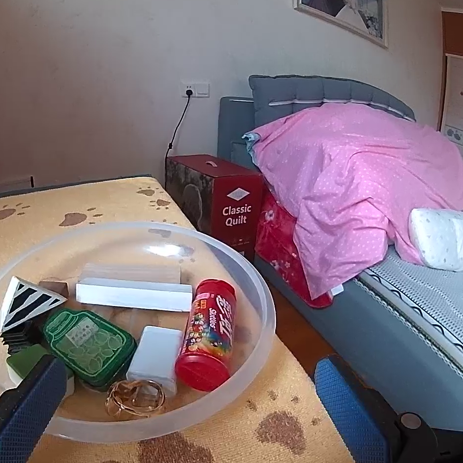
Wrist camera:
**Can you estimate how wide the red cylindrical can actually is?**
29 millimetres

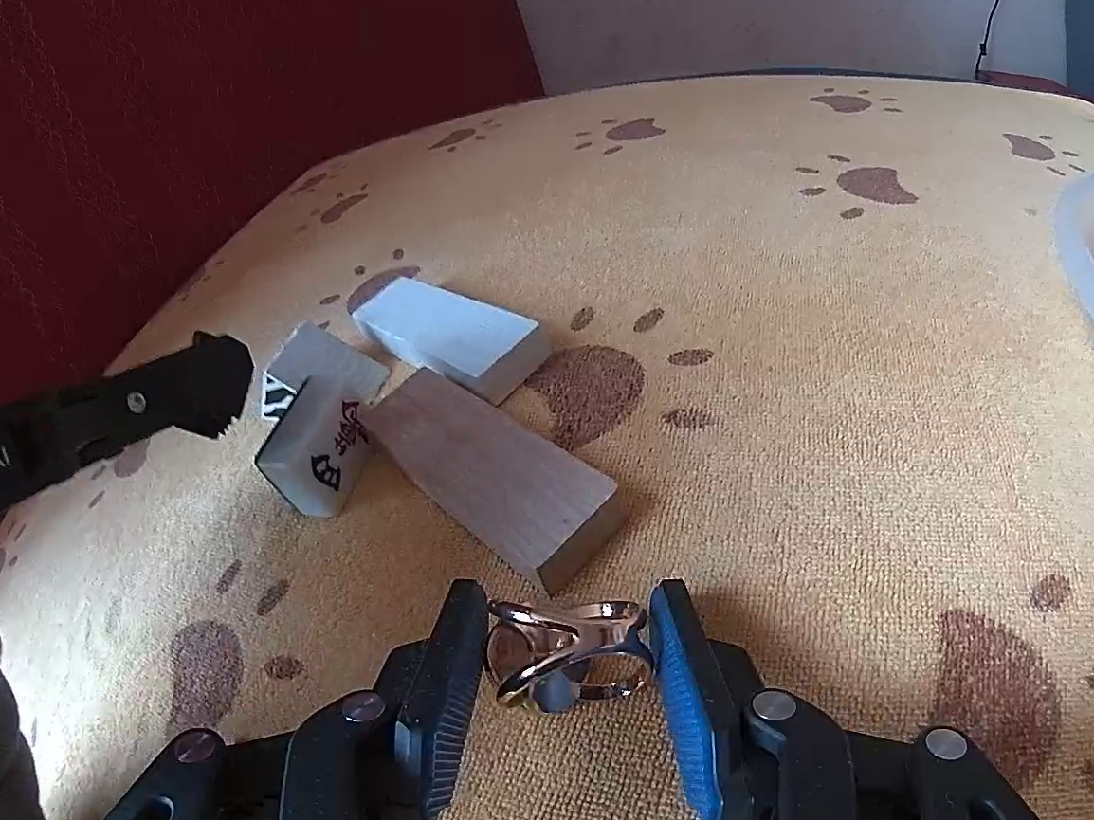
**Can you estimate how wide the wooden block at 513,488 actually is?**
30 millimetres

